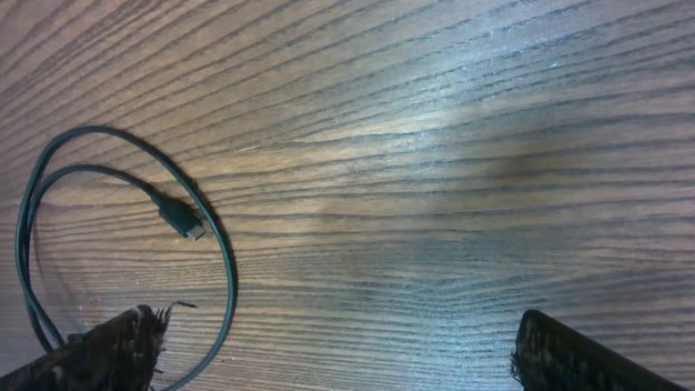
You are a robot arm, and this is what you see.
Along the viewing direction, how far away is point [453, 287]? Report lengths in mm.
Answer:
161 millimetres
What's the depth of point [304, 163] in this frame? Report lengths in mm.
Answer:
175 millimetres
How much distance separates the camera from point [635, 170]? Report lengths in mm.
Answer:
131 millimetres
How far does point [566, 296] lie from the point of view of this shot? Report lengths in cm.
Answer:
14.6 centimetres
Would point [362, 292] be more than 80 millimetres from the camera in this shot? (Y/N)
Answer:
Y
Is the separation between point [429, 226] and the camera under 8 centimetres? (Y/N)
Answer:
N
